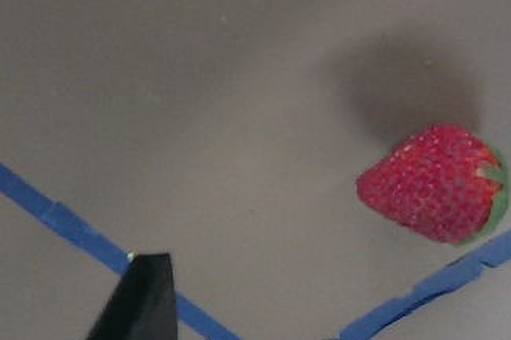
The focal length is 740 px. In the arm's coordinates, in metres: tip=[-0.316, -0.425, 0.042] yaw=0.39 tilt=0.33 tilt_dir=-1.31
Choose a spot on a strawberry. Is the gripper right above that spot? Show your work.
Strawberry: at (441, 186)
Where the gripper would land: (391, 193)
Offset right in the picture ≈ 0.012 m
Offset up in the picture ≈ 0.003 m
Picture right, in the arm's axes = (cos(yaw), sin(yaw)) = (cos(0.39), sin(0.39)) = (0.925, 0.380)
Picture up, in the arm's axes = (-sin(yaw), cos(yaw)) = (-0.380, 0.925)
Move = offset right × picture right + offset up × picture up = 0.012 × (0.925, 0.380) + 0.003 × (-0.380, 0.925) = (0.010, 0.007) m
Target = tip + move = (-0.316, -0.425) + (0.010, 0.007) = (-0.306, -0.418) m
Distance to move = √(0.010² + 0.007²) = 0.012 m
Lined up (within 0.02 m)? 0.012 < 0.02, so yes
